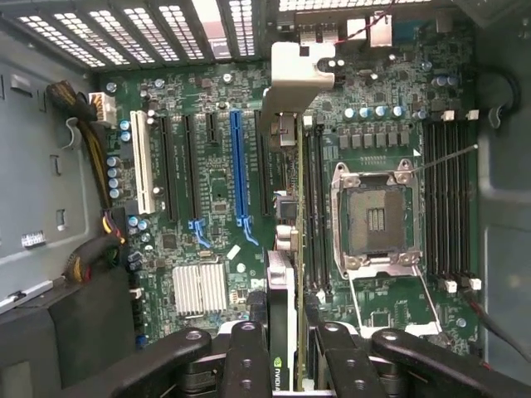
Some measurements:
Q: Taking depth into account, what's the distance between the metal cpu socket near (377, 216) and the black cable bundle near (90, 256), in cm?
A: 22.8cm.
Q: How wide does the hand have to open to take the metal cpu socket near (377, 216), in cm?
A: 5.0cm.
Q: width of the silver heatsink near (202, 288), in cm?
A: 4.4cm.
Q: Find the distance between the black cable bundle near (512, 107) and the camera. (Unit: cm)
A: 24.5cm.
